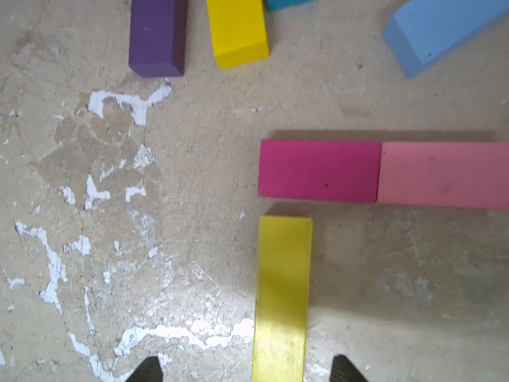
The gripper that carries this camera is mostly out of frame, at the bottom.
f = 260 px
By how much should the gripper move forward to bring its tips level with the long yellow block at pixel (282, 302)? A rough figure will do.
5 cm.

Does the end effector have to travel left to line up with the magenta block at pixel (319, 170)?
No.

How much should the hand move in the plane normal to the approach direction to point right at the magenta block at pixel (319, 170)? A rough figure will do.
Right: 4 cm, then up: 5 cm.

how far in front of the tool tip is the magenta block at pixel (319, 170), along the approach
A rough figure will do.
7 cm.

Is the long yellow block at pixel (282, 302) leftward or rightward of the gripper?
Right.

